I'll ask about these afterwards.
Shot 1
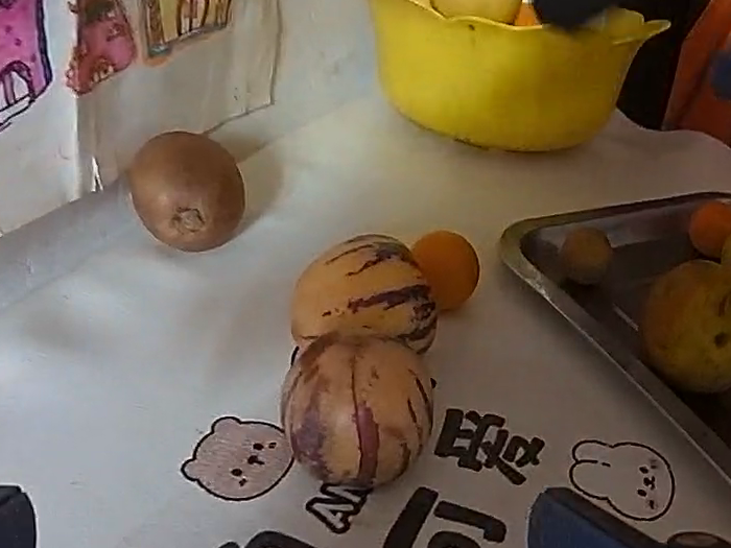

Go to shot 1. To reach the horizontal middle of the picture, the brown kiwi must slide right.
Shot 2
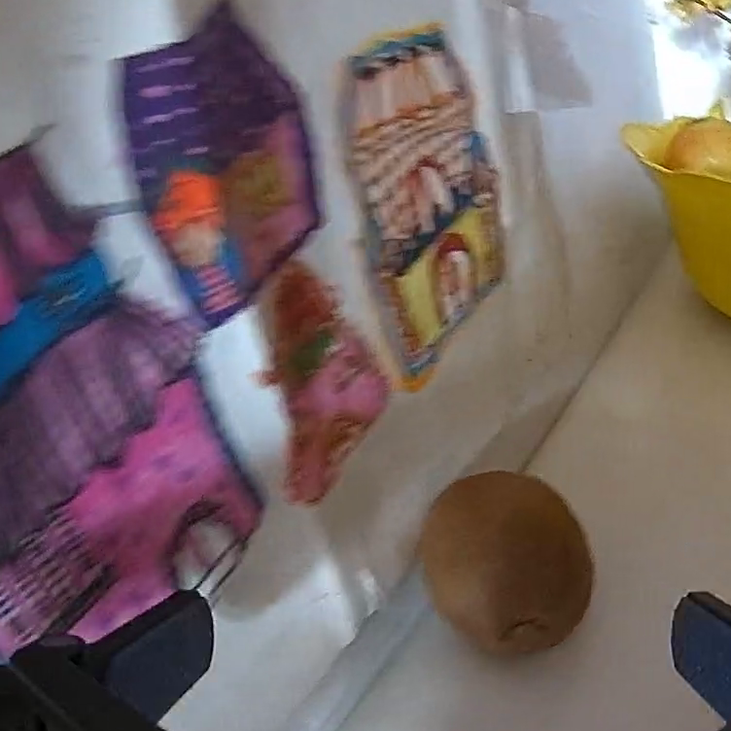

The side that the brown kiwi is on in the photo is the right.
